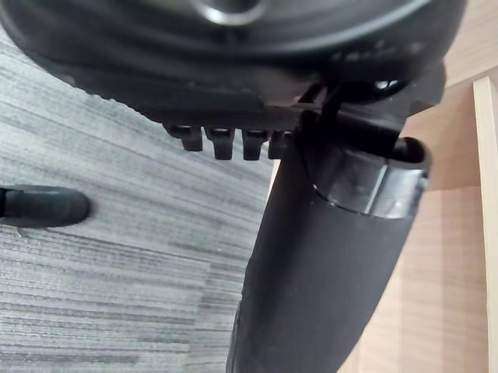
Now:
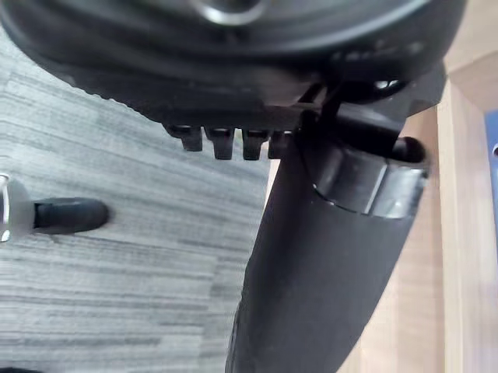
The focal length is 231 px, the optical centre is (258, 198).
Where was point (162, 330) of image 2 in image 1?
[141, 347]
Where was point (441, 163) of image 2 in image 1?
[483, 170]
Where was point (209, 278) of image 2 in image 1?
[200, 288]
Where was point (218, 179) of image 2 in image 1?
[217, 177]
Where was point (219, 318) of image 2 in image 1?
[208, 333]
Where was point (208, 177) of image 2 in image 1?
[207, 175]
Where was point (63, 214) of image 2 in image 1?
[35, 203]
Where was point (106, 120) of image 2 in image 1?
[97, 102]
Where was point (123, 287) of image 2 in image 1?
[99, 294]
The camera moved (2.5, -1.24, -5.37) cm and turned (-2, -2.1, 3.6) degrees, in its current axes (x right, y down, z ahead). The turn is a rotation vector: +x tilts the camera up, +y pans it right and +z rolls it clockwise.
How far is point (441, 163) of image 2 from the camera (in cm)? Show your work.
In image 1: (483, 170)
Lens distortion: small
With the camera's turn undone = (483, 170) rotated by (2, 2.1, -3.6) degrees = (499, 146)
Parallax in x = 499 − 441 = 58 px
Pixels from centre = 499 − 258 = 241 px
Depth = (focal length × move right − pixels from centre × move ahead) ÷ parallax = (231 × 2.5 − 241 × (-5.37)) ÷ 58 = (577.5 − (-1294.17)) ÷ 58 = 1871.67 ÷ 58 = 32.3 cm
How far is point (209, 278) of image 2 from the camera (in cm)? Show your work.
In image 1: (200, 288)
Lens distortion: small
With the camera's turn undone = (200, 288) rotated by (2, 2.1, -3.6) degrees = (215, 281)
Parallax in x = 215 − 209 = 6 px, too small to triangulate
Depth by eye ≈ 57.8 cm
